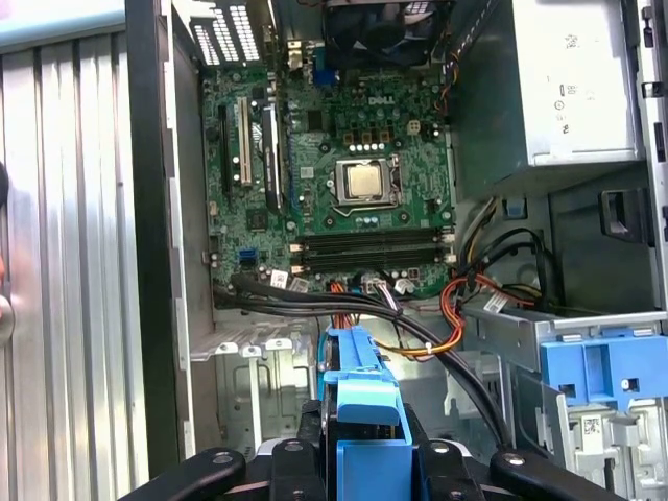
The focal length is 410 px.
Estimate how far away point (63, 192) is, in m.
0.425
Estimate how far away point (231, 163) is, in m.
0.409
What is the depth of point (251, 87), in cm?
41.6
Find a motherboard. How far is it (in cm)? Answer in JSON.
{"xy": [328, 177], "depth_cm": 41.6}
